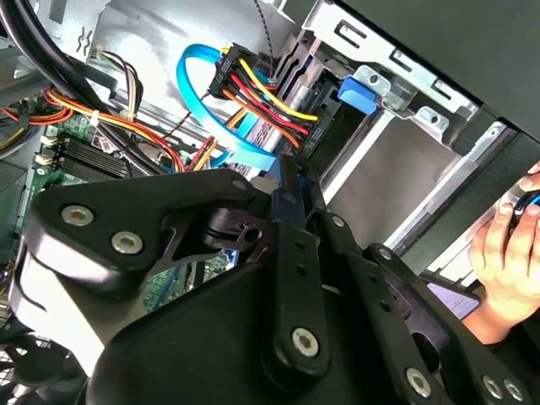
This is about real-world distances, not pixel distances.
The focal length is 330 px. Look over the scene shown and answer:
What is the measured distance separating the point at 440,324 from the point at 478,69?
0.096 metres

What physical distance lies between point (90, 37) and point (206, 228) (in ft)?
0.597

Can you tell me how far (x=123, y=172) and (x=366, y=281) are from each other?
0.892ft

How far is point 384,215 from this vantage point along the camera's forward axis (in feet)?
0.734

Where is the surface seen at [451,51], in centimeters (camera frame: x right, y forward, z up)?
(6.7, 12.2, 5.5)

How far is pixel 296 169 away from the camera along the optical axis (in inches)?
5.83

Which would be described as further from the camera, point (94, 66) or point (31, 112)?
point (94, 66)

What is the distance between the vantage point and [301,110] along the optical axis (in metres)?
0.156

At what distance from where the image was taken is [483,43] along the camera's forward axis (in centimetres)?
12.1

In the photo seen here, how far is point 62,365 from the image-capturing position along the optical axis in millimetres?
316

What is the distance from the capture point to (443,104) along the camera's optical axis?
0.136m

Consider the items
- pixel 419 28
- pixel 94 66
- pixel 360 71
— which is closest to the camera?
pixel 419 28

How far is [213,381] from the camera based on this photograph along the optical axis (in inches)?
2.25

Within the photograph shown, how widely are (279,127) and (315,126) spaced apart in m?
0.018

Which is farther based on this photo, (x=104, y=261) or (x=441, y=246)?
(x=441, y=246)

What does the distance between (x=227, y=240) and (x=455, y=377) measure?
7.3 cm

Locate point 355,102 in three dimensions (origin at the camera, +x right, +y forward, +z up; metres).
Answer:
(0.037, 0.142, 0.042)

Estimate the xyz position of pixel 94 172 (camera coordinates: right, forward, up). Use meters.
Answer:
(-0.160, 0.304, 0.026)

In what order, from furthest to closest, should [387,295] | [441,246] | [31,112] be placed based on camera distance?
[31,112], [441,246], [387,295]

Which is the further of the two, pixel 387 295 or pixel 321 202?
pixel 321 202

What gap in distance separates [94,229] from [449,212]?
15.2cm

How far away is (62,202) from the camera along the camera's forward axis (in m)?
0.071

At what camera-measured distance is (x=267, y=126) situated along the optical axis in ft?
0.630
